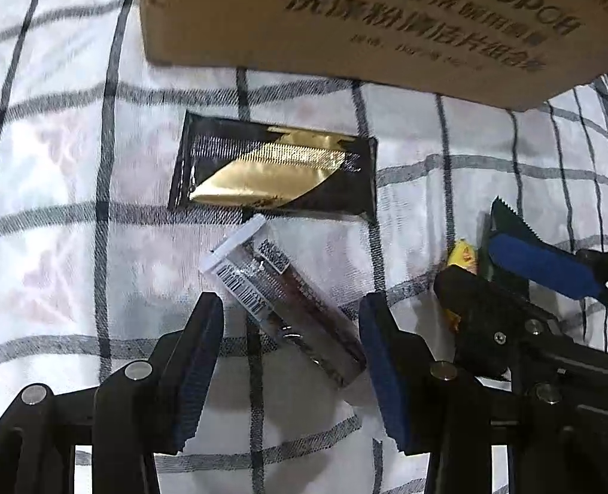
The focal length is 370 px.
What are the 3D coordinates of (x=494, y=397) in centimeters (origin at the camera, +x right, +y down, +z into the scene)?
(4.7, 3.9, 7.7)

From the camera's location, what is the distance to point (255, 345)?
0.475ft

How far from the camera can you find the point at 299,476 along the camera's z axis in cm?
14.4

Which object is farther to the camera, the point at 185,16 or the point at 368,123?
the point at 368,123

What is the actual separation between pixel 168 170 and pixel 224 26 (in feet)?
0.202

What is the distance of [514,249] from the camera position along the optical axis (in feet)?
0.491

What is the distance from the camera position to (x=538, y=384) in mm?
78

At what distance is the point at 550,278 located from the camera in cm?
13.6

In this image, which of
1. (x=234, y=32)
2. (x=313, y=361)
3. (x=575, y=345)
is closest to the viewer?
(x=575, y=345)

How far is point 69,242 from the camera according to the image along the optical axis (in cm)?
12.5

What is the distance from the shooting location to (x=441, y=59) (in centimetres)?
14.5

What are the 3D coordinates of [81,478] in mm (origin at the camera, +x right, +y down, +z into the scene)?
(-94, 104, 115)

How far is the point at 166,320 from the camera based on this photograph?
135 mm

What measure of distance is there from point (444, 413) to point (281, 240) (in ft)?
0.322

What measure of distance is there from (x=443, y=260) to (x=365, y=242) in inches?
1.77

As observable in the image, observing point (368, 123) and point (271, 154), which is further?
point (368, 123)

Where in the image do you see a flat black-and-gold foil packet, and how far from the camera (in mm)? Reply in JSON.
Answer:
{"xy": [276, 173], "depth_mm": 143}

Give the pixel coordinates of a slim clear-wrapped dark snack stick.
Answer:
[291, 305]

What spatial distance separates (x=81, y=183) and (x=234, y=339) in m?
0.089
